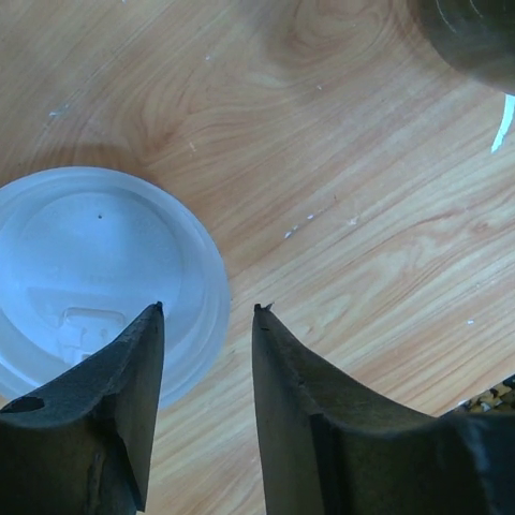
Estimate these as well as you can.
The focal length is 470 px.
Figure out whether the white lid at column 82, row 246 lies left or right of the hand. left
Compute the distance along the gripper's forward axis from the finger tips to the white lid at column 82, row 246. 25 mm
